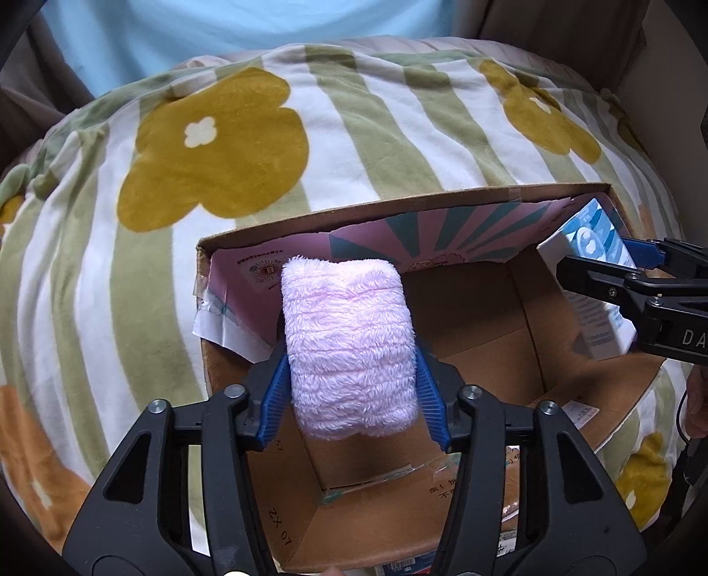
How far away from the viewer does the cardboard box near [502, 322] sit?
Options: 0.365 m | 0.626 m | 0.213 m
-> 0.213 m
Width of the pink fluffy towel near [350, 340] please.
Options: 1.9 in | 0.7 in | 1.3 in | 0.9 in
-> 1.9 in
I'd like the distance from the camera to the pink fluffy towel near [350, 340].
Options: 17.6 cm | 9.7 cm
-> 9.7 cm
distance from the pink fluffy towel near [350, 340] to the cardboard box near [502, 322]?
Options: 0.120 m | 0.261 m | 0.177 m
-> 0.177 m
